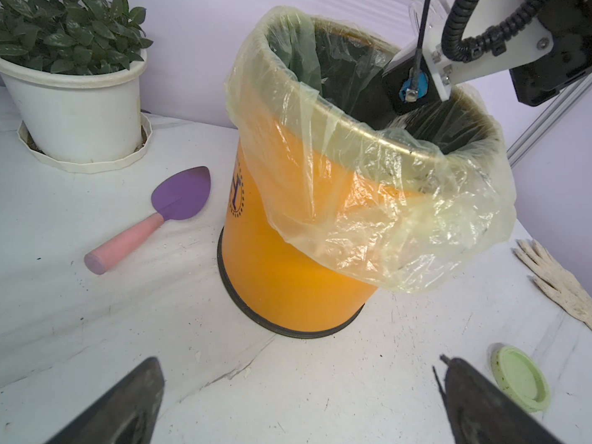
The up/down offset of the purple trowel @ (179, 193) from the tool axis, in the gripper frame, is 7.5 cm down.
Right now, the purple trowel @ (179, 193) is 38.5 cm from the gripper tips.
